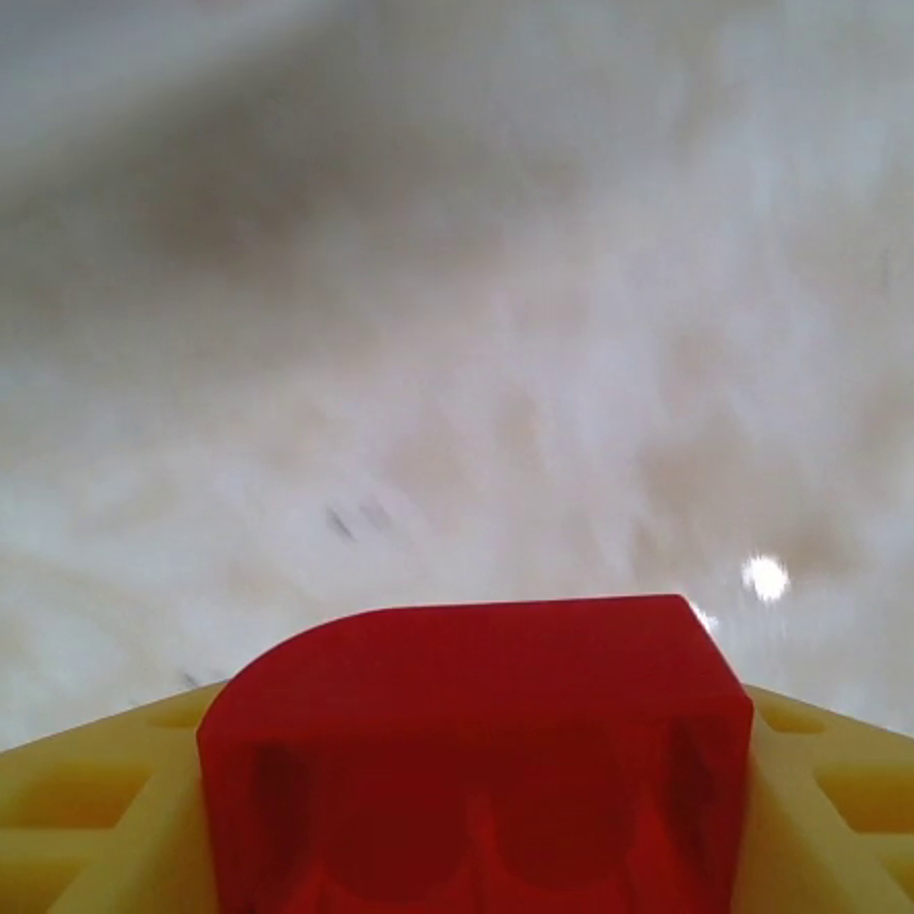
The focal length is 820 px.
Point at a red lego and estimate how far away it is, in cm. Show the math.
Location: (539, 758)
Edge pixels: (201, 755), (745, 755)
Apparent size = 745 - 201 = 544 px
Physical size: about 4.8 cm
Distance = focal length * physical size / apparent size = 820 * 4.8 / 544 = 7.2 cm
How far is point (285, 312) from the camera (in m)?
0.19
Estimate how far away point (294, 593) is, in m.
0.20
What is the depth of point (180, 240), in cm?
18.4
